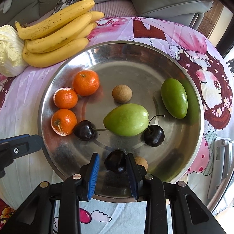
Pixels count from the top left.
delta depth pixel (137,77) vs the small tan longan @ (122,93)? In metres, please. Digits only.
0.030

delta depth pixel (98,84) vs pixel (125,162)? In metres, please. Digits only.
0.046

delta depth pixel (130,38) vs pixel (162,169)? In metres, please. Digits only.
0.082

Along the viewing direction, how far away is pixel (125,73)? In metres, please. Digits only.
0.183

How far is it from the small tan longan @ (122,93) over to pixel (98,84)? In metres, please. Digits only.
0.041

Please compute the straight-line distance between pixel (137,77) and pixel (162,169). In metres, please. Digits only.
0.148

